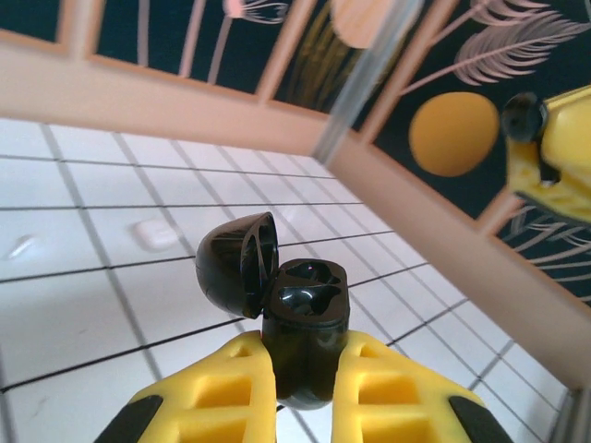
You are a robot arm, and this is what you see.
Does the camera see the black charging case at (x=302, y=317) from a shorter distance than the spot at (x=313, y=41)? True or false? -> True.
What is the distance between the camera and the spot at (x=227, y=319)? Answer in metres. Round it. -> 0.39
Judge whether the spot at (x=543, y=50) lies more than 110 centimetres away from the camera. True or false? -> False.
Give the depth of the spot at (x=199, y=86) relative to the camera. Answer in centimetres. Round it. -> 65
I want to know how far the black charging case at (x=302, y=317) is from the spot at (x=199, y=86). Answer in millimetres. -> 651
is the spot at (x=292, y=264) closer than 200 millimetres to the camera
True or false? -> True.
